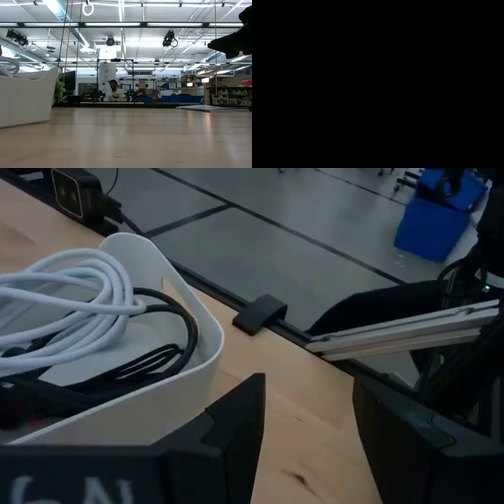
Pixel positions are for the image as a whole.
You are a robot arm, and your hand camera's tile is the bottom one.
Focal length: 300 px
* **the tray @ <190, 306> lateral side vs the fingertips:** left
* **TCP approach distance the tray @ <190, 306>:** 91 mm
